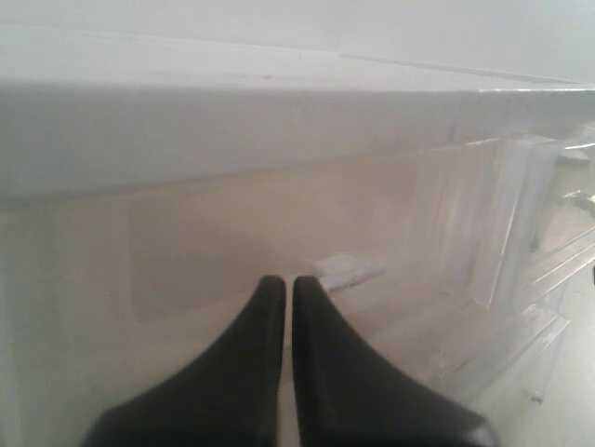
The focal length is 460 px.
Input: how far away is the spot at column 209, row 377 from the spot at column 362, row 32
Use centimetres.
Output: 41.9
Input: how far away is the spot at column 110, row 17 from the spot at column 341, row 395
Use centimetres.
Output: 29.9
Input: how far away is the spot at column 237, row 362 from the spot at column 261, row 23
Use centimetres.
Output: 34.6
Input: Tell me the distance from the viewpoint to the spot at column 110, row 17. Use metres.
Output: 0.293
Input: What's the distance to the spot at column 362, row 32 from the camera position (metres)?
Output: 0.436
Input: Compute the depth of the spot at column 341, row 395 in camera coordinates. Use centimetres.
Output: 6.1
